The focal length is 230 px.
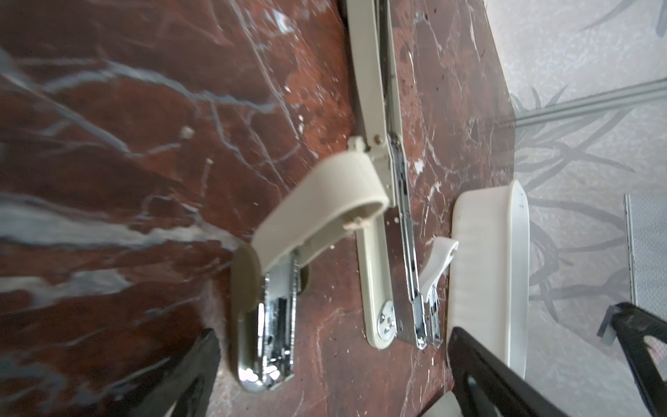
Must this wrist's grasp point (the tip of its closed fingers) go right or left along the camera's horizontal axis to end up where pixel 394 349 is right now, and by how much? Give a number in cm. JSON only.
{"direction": "right", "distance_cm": 5.6}

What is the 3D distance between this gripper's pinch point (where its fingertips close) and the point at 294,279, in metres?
0.03

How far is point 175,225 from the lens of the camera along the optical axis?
93 millimetres

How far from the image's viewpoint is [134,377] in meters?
0.08

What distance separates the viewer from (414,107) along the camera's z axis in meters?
0.24

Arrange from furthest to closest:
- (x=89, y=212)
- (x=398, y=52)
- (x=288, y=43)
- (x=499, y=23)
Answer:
(x=499, y=23)
(x=398, y=52)
(x=288, y=43)
(x=89, y=212)

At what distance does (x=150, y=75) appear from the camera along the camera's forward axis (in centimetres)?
8.7

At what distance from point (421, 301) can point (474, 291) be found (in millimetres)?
139

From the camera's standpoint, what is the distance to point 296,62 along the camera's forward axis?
13.4 cm

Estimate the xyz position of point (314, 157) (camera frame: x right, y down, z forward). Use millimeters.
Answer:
(-11, -28, 143)

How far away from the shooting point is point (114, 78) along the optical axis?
80 millimetres

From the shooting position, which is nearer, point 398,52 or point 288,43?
point 288,43

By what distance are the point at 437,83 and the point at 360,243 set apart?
0.22m

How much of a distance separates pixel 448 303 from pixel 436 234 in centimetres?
9.1

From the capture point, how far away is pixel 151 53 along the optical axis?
0.287 ft

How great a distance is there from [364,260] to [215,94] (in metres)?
0.13

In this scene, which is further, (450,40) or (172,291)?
(450,40)

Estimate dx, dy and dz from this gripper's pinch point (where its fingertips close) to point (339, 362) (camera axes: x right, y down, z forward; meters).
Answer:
(0.006, 0.048, 0.064)

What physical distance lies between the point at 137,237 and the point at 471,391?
0.13 m

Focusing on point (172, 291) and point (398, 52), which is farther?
point (398, 52)

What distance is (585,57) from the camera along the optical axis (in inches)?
20.99

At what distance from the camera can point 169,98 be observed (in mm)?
91

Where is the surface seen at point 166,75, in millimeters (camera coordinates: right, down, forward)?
(-64, -48, 91)

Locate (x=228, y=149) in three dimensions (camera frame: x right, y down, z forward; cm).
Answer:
(-4.7, -2.5, 10.7)

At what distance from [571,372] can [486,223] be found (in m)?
0.60

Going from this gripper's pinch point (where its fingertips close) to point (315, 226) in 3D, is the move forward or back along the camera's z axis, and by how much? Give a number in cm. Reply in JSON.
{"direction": "back", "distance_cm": 2.6}

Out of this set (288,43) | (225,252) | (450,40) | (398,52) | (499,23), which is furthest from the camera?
(499,23)
